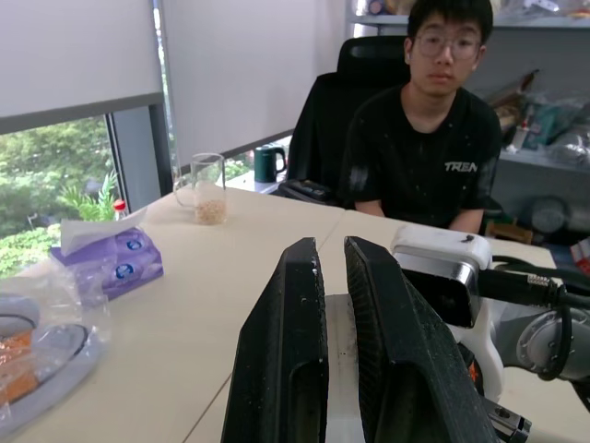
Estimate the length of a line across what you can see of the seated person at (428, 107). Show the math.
Physical size: about 33.3 cm
Edges: (373, 97), (498, 120)
Size in pixels = sqrt((498 - 373)^2 + (120 - 97)^2) = 127 px
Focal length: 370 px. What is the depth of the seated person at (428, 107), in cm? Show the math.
Distance from the camera = focal length * physical size / size in pixels = 370 * 33.3 / 127 = 97.0 cm
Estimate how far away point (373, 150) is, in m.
0.982
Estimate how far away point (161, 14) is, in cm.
91.1
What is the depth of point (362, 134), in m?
0.981
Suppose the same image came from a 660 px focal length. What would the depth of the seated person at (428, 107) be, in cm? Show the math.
Distance from the camera = focal length * physical size / size in pixels = 660 * 33.3 / 127 = 173.1 cm
